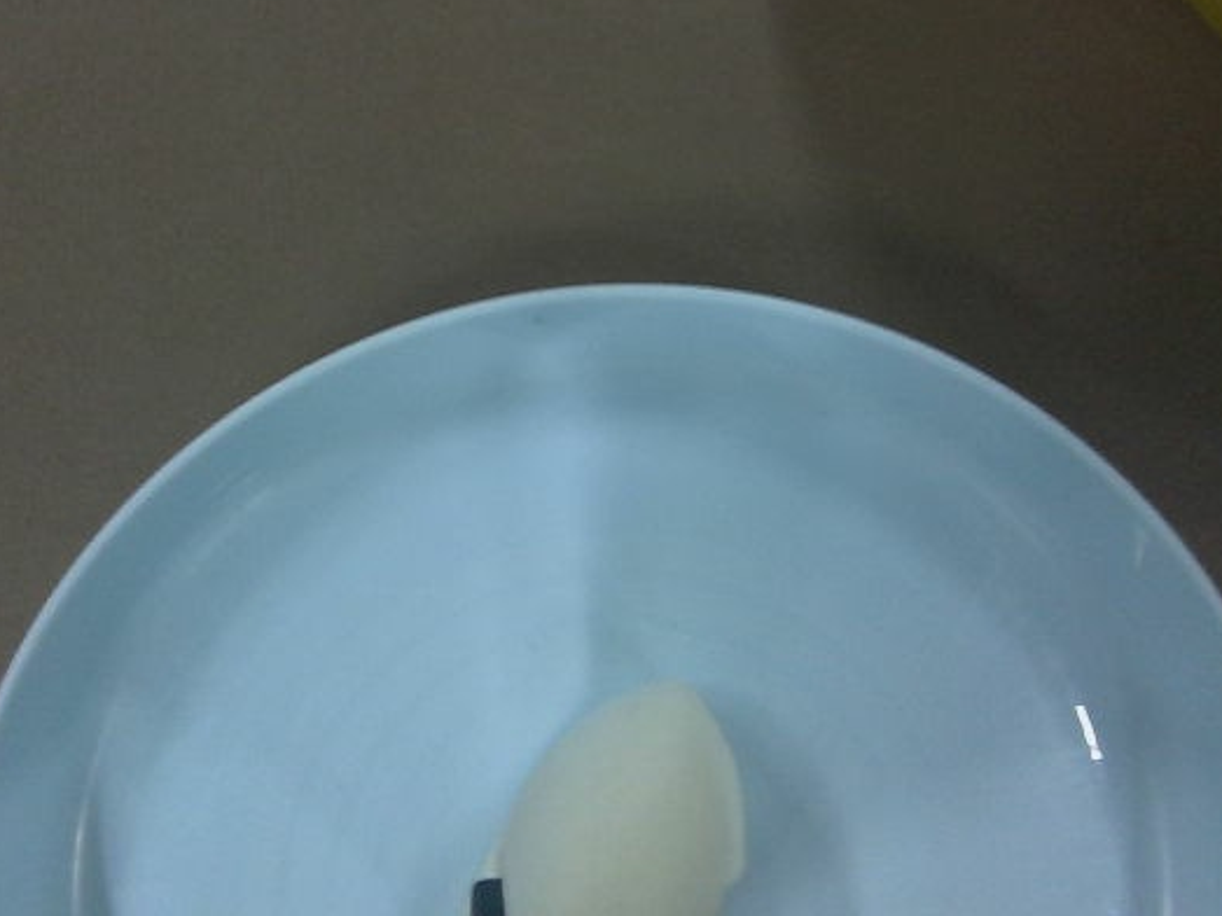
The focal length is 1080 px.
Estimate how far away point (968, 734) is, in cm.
15.6
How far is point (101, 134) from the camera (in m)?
0.166
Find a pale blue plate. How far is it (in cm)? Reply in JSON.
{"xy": [522, 508], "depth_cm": 15.8}
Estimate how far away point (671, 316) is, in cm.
14.5
